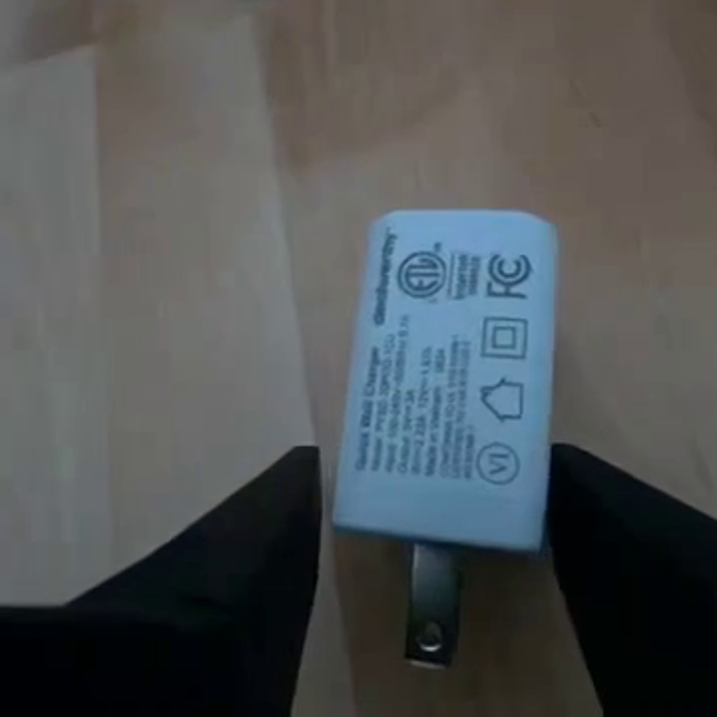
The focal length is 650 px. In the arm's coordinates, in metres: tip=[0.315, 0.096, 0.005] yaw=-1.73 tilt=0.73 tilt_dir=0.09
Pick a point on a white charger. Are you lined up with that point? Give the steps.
White charger: pixel (447, 379)
Where the gripper would land if lowered vertically: (431, 471)
Error right in the image ≈ 0.006 m
Error up in the image ≈ 0.005 m
Image right, in the arm's axes = (cos(yaw), sin(yaw)) = (cos(-1.73), sin(-1.73)) = (-0.159, -0.987)
Image up, in the arm's axes = (-sin(yaw), cos(yaw)) = (0.987, -0.159)
Move = error right · image right + error up · image up = 0.006 · (-0.159, -0.987) + 0.005 · (0.987, -0.159) = (0.004, -0.007) m
Target = tip + move = (0.315, 0.096) + (0.004, -0.007) = (0.319, 0.089) m
Distance to move = √(0.004² + (-0.007)²) = 0.008 m
Lined up (within 0.02 m)? 0.008 < 0.02, so yes
